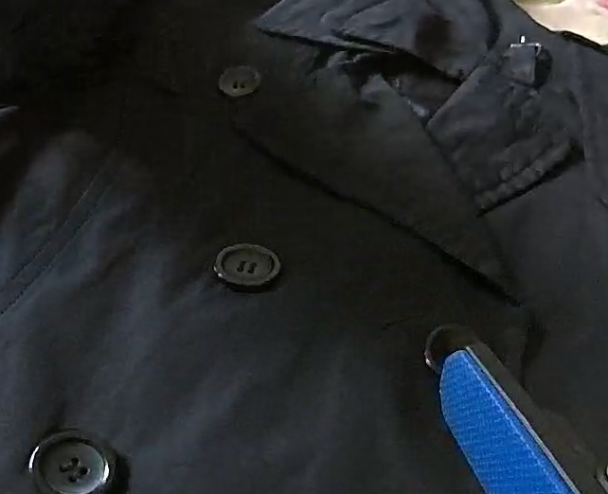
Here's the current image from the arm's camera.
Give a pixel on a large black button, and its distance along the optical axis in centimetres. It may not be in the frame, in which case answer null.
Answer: (74, 469), 14.8 cm
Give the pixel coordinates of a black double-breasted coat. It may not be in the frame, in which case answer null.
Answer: (202, 342)
